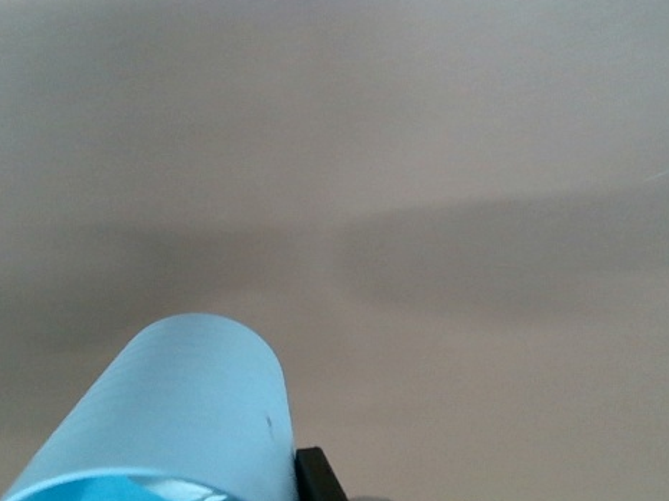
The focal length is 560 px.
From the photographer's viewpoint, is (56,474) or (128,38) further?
(128,38)

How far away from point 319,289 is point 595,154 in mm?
152

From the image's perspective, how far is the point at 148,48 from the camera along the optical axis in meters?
0.25

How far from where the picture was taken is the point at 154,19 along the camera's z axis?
0.796 ft

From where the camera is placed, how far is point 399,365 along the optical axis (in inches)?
12.75

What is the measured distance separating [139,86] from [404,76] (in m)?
0.12

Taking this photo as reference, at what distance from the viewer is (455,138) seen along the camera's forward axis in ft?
0.86

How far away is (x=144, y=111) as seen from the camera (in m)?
0.26

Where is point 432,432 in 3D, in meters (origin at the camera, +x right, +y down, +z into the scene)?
(0.062, 0.115, 0.348)

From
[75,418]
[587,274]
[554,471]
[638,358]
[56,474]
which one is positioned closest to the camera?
[56,474]

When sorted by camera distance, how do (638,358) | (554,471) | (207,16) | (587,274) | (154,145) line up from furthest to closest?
1. (554,471)
2. (638,358)
3. (587,274)
4. (154,145)
5. (207,16)

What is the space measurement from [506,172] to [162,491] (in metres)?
0.20

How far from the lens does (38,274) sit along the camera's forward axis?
0.998 ft

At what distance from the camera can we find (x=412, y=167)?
269mm

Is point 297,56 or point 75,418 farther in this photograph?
point 297,56

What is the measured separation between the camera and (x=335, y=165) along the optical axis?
27.0 centimetres

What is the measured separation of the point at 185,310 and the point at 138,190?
0.07m

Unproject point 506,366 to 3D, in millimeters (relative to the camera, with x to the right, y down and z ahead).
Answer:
(100, 68, 321)

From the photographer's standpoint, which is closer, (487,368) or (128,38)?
(128,38)

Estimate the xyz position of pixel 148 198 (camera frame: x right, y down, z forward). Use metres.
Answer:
(-0.094, -0.026, 0.281)

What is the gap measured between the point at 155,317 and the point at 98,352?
4.6 centimetres

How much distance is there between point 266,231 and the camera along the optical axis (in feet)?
0.94

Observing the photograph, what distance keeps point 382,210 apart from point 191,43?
11.7 centimetres
